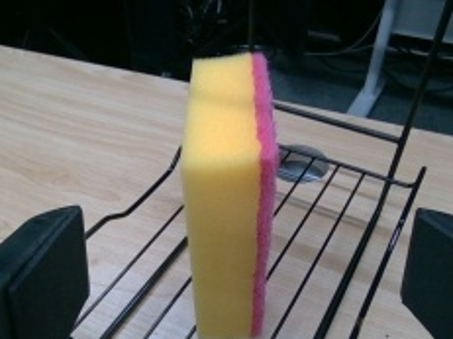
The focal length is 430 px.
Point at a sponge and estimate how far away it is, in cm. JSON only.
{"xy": [230, 147], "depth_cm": 13.2}
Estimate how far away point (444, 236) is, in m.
0.085
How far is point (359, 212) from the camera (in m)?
0.306
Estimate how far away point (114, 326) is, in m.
0.249
